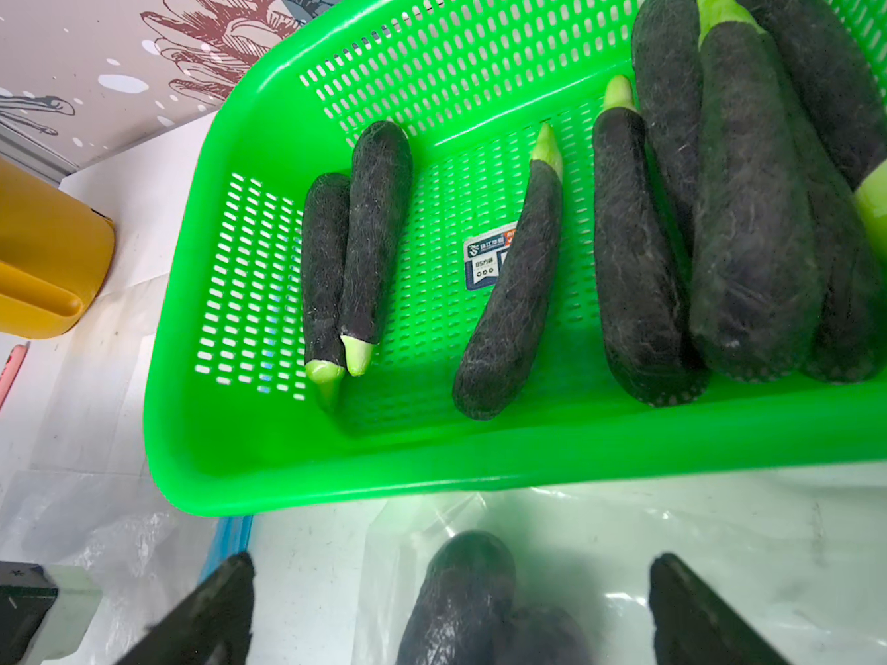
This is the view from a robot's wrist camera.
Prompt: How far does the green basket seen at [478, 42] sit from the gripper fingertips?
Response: 271 mm

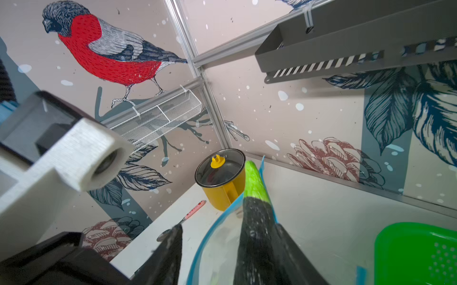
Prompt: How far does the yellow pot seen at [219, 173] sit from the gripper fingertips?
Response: 385 mm

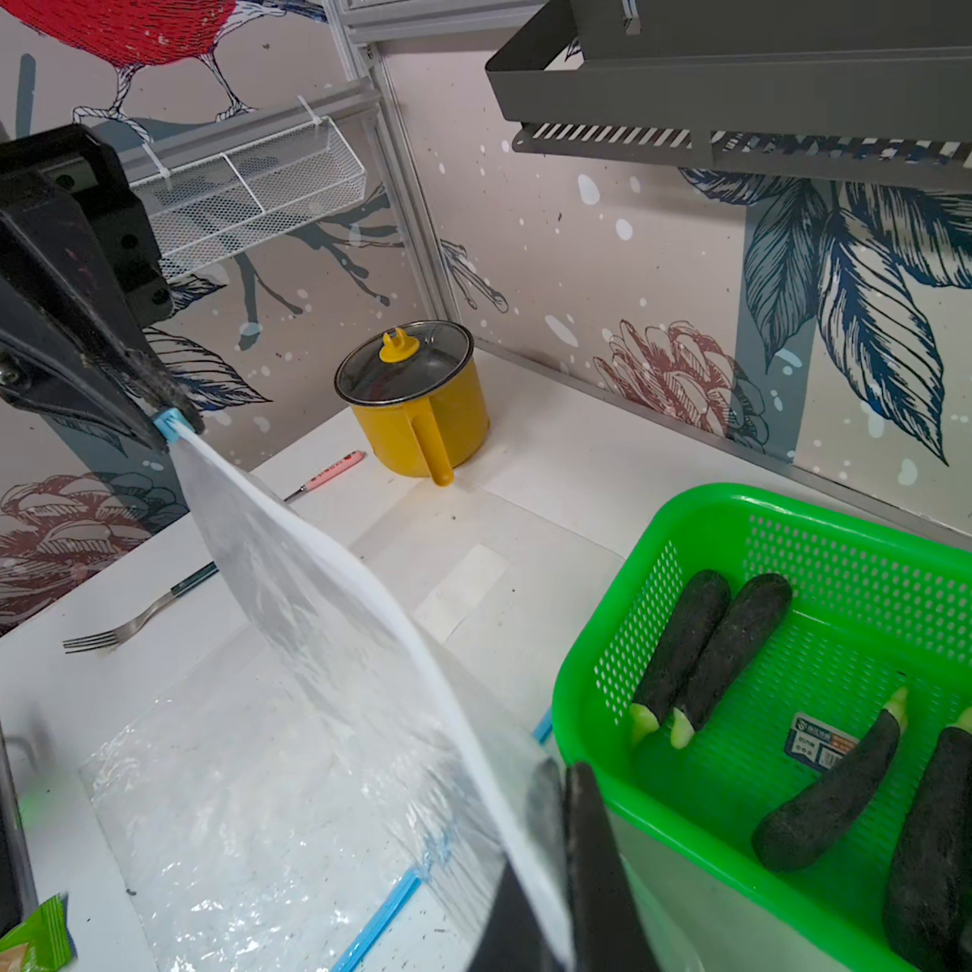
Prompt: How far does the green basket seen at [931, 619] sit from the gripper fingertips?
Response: 432 mm

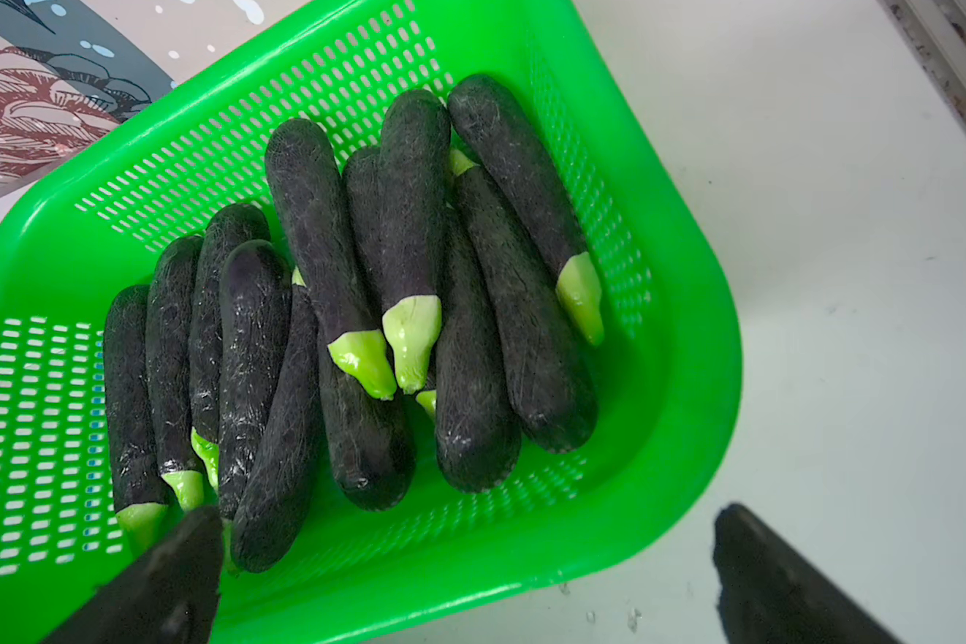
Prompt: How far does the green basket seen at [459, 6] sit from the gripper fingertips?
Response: 239 mm

